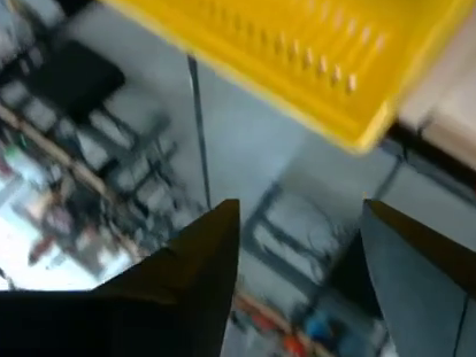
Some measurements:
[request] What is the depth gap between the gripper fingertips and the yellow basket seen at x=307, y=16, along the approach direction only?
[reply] roughly 10.0 centimetres
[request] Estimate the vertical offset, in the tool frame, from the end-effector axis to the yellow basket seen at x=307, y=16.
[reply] 5.6 centimetres up
